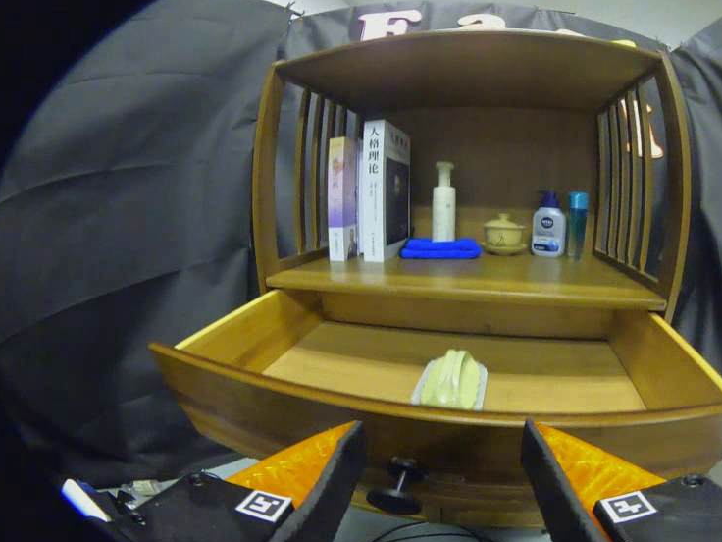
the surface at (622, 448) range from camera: 10.6 cm
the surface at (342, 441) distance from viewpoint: 11.7 cm
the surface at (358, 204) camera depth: 55.5 cm
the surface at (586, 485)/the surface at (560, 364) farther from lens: the surface at (560, 364)
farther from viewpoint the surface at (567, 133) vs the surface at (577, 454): the surface at (567, 133)
